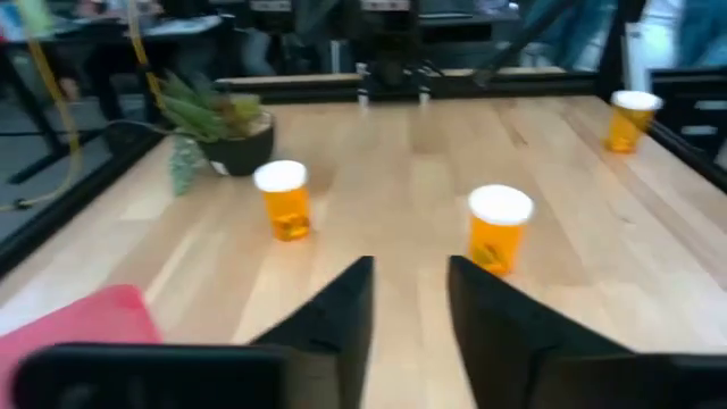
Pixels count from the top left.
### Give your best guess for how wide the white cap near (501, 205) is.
1.9 inches

